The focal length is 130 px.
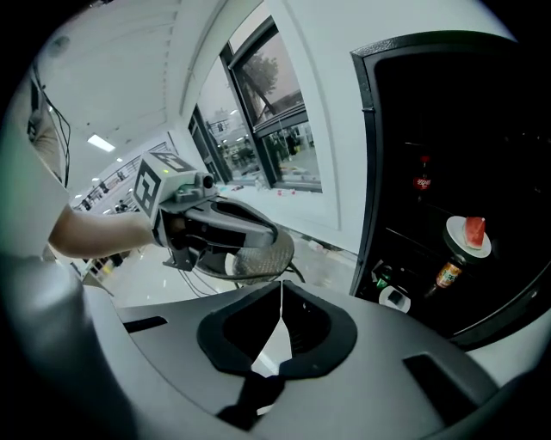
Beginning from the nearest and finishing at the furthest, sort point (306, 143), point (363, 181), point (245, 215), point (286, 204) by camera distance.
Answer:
point (245, 215)
point (363, 181)
point (306, 143)
point (286, 204)

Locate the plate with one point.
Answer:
[456, 230]

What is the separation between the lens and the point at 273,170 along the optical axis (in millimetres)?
1506

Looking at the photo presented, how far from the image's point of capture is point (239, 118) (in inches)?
49.32

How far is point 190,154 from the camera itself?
270.8 centimetres

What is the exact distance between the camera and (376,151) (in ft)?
0.603

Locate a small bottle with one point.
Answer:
[447,276]

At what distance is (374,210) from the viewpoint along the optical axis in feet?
0.817

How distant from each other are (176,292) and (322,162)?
1780 mm

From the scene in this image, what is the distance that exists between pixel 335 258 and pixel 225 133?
2181 millimetres

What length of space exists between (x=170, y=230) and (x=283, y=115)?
3.781 feet

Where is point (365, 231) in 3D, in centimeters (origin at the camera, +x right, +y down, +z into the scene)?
(21.2, 2.9, 30.0)

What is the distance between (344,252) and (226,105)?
2.069 meters

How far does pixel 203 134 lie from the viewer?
2.061 meters

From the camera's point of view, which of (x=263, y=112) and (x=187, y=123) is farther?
(x=187, y=123)

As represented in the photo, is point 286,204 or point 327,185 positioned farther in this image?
point 286,204

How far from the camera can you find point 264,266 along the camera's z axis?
2.163 ft

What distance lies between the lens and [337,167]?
61.4 cm

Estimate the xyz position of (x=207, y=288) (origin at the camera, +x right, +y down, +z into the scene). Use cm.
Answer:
(-69.7, 64.0, 104.9)
